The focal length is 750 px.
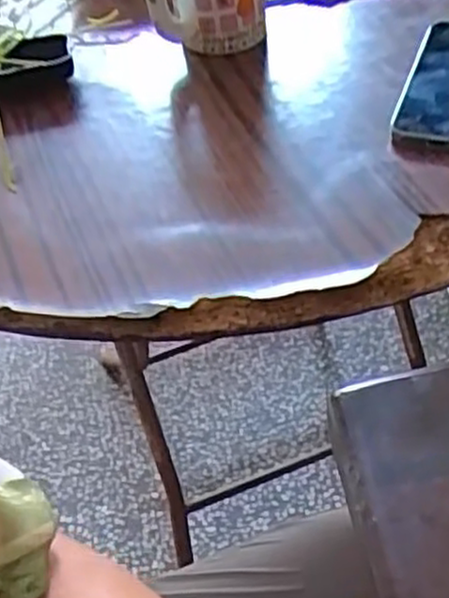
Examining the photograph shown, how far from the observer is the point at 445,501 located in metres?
0.332

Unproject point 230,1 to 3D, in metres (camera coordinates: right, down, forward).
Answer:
(0.007, -0.256, 0.714)

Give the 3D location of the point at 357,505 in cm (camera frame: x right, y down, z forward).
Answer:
(6.2, 9.7, 34.1)

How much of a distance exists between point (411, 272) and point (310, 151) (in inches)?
5.65

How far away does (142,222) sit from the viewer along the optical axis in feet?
1.878

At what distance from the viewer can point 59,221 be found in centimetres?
59.3

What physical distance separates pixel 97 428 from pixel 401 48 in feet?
3.074

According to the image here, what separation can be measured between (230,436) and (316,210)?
0.874 m

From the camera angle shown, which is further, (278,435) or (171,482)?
(278,435)

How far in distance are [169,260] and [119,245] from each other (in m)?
0.045

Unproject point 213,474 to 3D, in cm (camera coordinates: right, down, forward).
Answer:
(-2.0, 31.2, 130.9)

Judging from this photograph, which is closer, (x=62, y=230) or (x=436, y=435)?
(x=436, y=435)

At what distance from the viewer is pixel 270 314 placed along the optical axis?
50.0 cm

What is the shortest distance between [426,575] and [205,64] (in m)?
0.579

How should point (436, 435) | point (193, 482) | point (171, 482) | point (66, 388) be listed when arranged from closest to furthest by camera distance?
point (436, 435) → point (171, 482) → point (193, 482) → point (66, 388)

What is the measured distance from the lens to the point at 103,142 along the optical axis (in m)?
0.646

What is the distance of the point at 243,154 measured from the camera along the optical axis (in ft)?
2.059

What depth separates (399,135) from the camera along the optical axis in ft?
1.989

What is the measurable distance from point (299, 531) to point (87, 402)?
0.954 m

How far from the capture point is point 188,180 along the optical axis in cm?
60.3

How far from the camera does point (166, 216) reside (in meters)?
0.573

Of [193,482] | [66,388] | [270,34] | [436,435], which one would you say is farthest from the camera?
[66,388]

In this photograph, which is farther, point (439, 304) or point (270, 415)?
point (439, 304)
